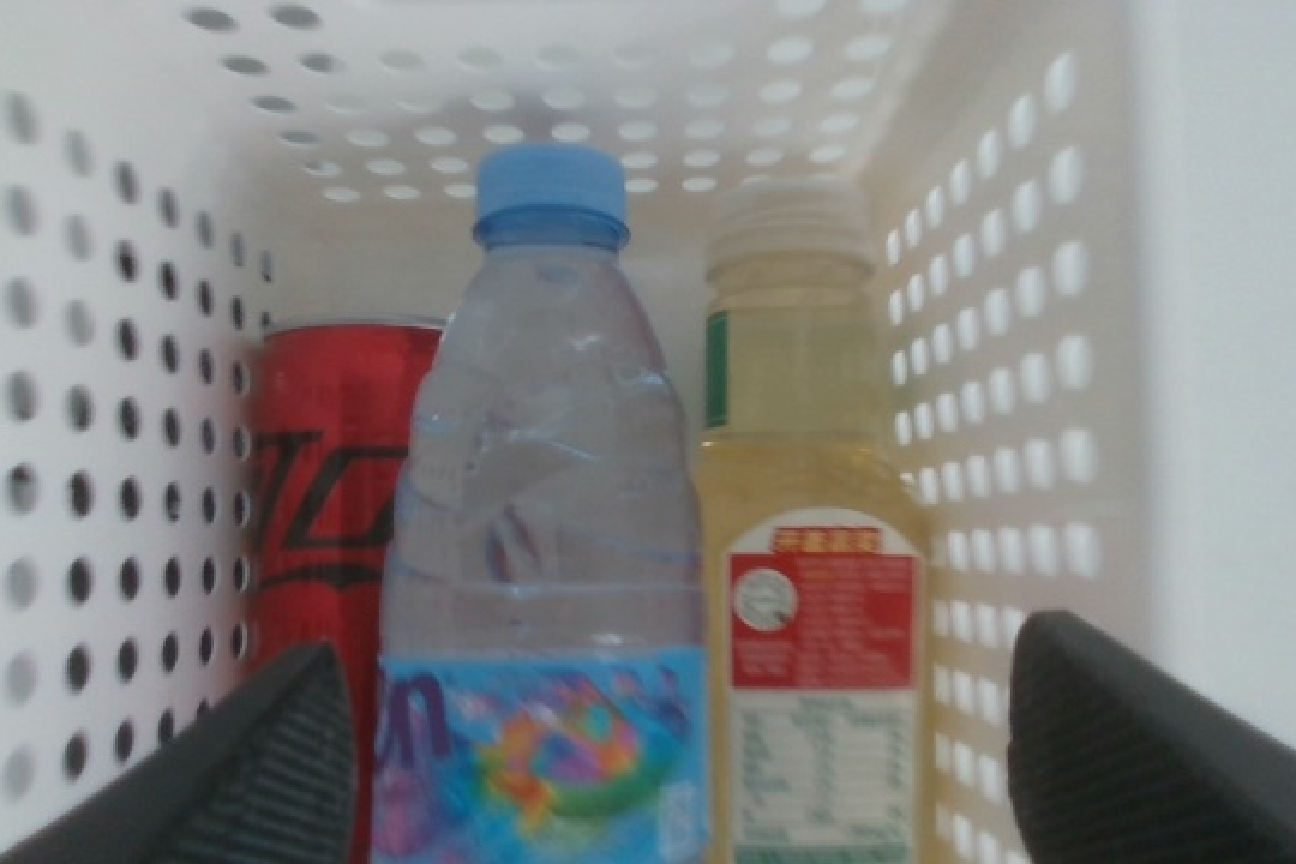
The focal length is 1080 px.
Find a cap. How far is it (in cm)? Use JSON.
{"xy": [802, 214], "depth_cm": 25.9}
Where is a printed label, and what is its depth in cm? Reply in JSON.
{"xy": [541, 752], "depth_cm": 19.2}
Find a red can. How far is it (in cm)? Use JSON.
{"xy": [344, 368], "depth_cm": 25.7}
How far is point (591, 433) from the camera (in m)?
0.206
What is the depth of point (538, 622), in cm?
19.7
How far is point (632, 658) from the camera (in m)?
0.197
